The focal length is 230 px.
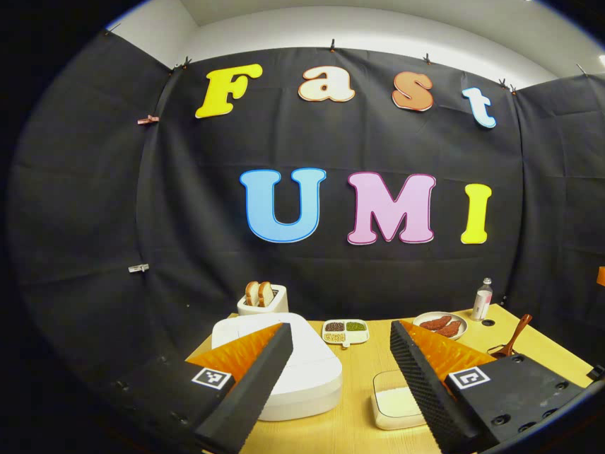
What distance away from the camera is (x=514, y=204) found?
0.745 meters

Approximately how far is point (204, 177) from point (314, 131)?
0.492 m

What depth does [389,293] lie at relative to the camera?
2.766 feet

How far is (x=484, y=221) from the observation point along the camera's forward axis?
30.43 inches

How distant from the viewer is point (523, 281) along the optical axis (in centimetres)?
70.6

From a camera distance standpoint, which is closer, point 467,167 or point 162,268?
point 467,167

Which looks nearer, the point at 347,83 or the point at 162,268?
the point at 347,83

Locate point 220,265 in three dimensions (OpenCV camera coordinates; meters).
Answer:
(-0.345, 0.181, 0.892)

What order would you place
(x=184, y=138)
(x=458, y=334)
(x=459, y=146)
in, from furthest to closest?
(x=184, y=138), (x=459, y=146), (x=458, y=334)

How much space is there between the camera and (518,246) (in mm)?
760

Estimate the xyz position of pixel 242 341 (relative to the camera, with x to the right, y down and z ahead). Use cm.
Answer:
(-3.8, 7.6, 11.5)

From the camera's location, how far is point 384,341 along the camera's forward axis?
0.618 m

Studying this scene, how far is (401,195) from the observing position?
0.802 meters

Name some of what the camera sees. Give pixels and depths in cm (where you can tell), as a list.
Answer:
- wooden spoon (513, 336)
- toaster (279, 302): 68.3 cm
- white rice cooker (301, 377)
- small bottle (482, 300): 58.8 cm

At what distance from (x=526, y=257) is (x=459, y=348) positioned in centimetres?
121.2

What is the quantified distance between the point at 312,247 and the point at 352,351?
45.4 centimetres

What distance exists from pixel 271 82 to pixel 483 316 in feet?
4.602

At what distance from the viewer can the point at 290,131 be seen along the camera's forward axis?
0.821 meters
